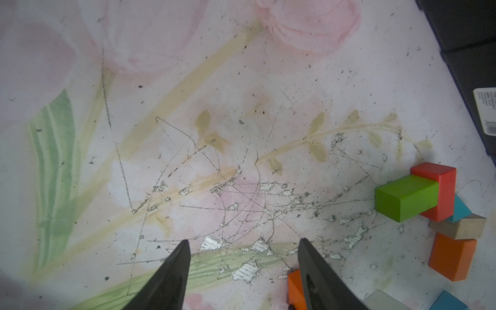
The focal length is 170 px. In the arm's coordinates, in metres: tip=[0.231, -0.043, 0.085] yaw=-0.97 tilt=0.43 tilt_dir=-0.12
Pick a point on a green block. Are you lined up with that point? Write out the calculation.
Green block: at (407, 196)
Where the gripper would land: (222, 196)
Gap right in the image ≈ 0.198 m
Gap up in the image ≈ -0.011 m
Image right, in the arm's axes = (cos(yaw), sin(yaw)) = (cos(-0.97), sin(-0.97)) = (0.565, -0.825)
Image up, in the arm's axes = (-sin(yaw), cos(yaw)) = (0.825, 0.565)
Move = gap right × image right + gap up × image up = 0.198 × (0.565, -0.825) + (-0.011) × (0.825, 0.565) = (0.103, -0.170) m
Target = tip + move = (0.231, -0.043) + (0.103, -0.170) = (0.334, -0.213) m
Length of the move = √(0.103² + (-0.170)²) = 0.199 m
Lined up (within 0.02 m)? 0.199 ≥ 0.02, so no
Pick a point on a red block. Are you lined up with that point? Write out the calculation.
Red block: at (441, 173)
Where the gripper would land: (222, 196)
Gap right in the image ≈ 0.248 m
Gap up in the image ≈ 0.010 m
Image right, in the arm's axes = (cos(yaw), sin(yaw)) = (cos(-0.97), sin(-0.97)) = (0.565, -0.825)
Image up, in the arm's axes = (-sin(yaw), cos(yaw)) = (0.825, 0.565)
Move = gap right × image right + gap up × image up = 0.248 × (0.565, -0.825) + 0.010 × (0.825, 0.565) = (0.148, -0.199) m
Target = tip + move = (0.231, -0.043) + (0.148, -0.199) = (0.379, -0.242) m
Length of the move = √(0.148² + (-0.199)²) = 0.248 m
Lined up (within 0.02 m)? 0.248 ≥ 0.02, so no
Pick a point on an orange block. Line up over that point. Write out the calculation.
Orange block: at (441, 263)
Where the gripper would land: (222, 196)
Gap right in the image ≈ 0.323 m
Gap up in the image ≈ -0.130 m
Image right, in the arm's axes = (cos(yaw), sin(yaw)) = (cos(-0.97), sin(-0.97)) = (0.565, -0.825)
Image up, in the arm's axes = (-sin(yaw), cos(yaw)) = (0.825, 0.565)
Move = gap right × image right + gap up × image up = 0.323 × (0.565, -0.825) + (-0.130) × (0.825, 0.565) = (0.075, -0.340) m
Target = tip + move = (0.231, -0.043) + (0.075, -0.340) = (0.306, -0.383) m
Length of the move = √(0.075² + (-0.340)²) = 0.348 m
Lined up to begin with (within 0.02 m)? 0.348 ≥ 0.02, so no
